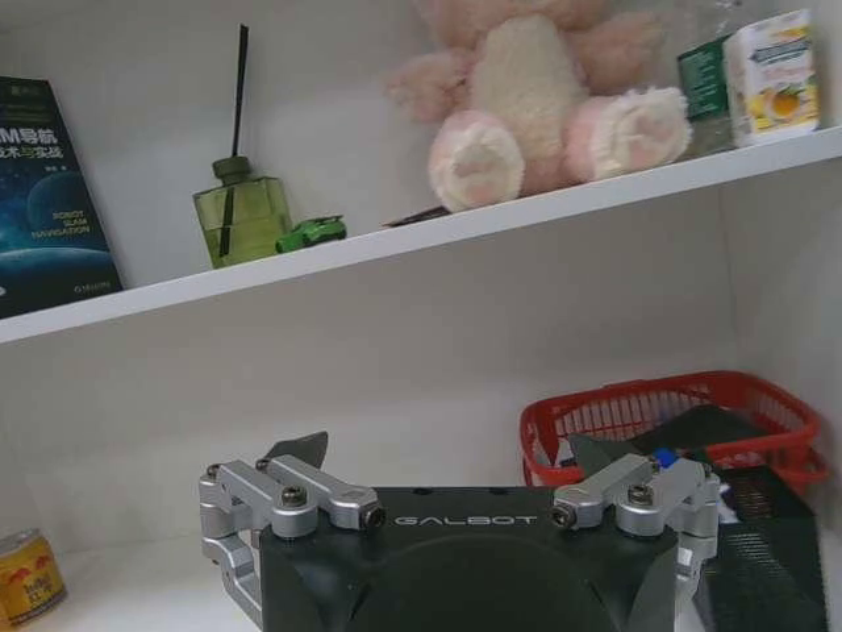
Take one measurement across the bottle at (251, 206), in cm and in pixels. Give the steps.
Actual size ≈ 9.5 cm
Edge pixels: (199, 219), (284, 198)
Apparent size = √((284 − 199)² + (219 − 198)²) = 88 px
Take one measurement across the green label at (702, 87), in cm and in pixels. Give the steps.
Actual size ≈ 5.1 cm
Edge pixels: (702, 47), (703, 118)
Apparent size = √((703 − 702)² + (118 − 47)²) = 71 px
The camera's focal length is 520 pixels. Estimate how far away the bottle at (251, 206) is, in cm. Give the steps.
Distance from the camera = focal length × actual size ÷ apparent size = 520 × 9.5 ÷ 88 = 56.1 cm
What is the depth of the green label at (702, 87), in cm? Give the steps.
Distance from the camera = focal length × actual size ÷ apparent size = 520 × 5.1 ÷ 71 = 37.4 cm
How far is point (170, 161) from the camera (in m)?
0.593
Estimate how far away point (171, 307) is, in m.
0.630
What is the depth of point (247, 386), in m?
0.643
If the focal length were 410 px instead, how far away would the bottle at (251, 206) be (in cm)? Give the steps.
Distance from the camera = focal length × actual size ÷ apparent size = 410 × 9.5 ÷ 88 = 44.3 cm
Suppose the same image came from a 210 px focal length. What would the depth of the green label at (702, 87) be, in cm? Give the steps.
Distance from the camera = focal length × actual size ÷ apparent size = 210 × 5.1 ÷ 71 = 15.1 cm
